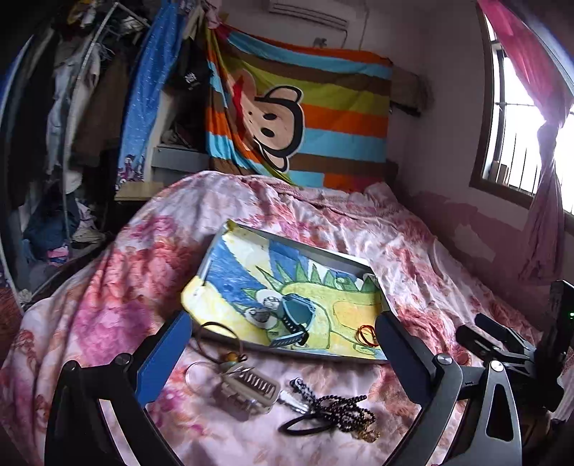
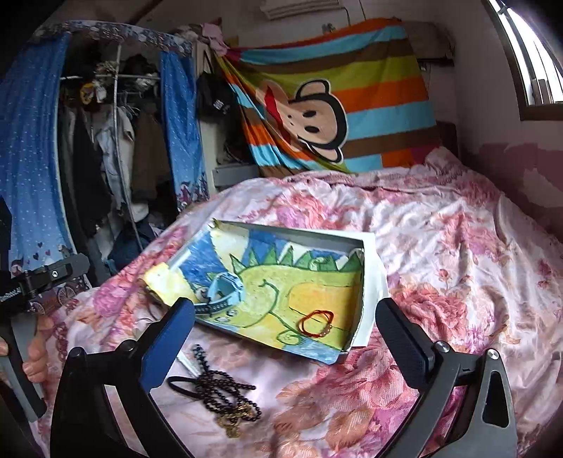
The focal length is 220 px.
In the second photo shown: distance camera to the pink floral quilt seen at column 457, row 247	42.7 centimeters
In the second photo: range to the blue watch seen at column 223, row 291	32.5 centimeters
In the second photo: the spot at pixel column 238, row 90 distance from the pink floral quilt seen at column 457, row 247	152.6 centimeters
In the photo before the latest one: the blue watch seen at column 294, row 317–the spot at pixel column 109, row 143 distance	99.6 centimeters
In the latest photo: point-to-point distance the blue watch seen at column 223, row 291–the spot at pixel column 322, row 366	18.5 centimeters
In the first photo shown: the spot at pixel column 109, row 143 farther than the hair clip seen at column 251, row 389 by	44.1 centimeters
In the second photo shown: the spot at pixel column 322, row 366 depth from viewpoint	24.6 centimeters
